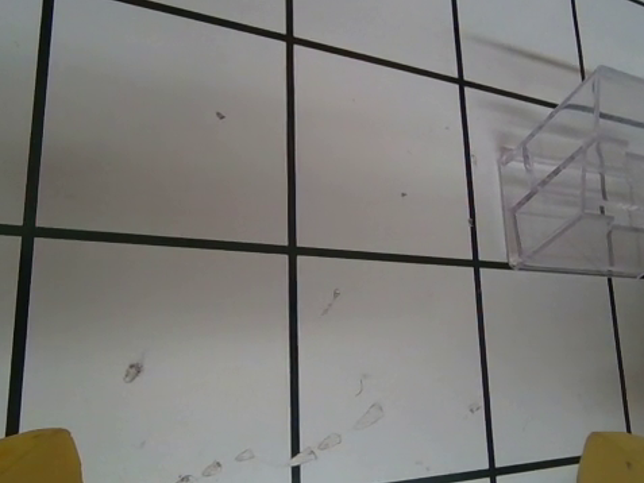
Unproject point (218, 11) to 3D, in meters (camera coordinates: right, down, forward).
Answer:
(-0.046, -0.101, 0.237)

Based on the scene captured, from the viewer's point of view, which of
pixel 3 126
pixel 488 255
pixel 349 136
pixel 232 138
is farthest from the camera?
pixel 488 255

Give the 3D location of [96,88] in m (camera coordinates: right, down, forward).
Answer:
(-0.087, -0.059, 0.207)

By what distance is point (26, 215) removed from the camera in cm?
18.7

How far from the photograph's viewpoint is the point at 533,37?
1.071 ft

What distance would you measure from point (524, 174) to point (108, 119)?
8.45 inches

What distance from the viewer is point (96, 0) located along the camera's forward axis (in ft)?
0.705

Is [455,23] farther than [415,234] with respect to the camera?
Yes

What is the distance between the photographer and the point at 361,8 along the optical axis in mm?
273

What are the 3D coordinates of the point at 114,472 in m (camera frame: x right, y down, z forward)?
(-0.072, 0.080, 0.180)

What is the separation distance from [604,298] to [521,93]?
12.7 centimetres

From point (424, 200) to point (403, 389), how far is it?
0.092 metres

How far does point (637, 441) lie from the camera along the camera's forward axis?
82mm

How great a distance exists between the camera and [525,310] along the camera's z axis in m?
0.277

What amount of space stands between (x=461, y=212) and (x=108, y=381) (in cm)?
18.1

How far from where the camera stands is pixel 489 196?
0.283m

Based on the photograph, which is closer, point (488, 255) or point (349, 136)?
point (349, 136)

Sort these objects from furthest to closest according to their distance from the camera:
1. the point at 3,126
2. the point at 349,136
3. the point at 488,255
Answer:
the point at 488,255 > the point at 349,136 > the point at 3,126

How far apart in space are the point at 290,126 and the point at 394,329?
0.337 feet

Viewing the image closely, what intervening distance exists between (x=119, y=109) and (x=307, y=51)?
0.302ft

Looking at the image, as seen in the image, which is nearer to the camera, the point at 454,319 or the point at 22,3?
the point at 22,3

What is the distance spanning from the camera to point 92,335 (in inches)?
7.37

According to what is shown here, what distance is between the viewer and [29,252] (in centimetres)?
18.4
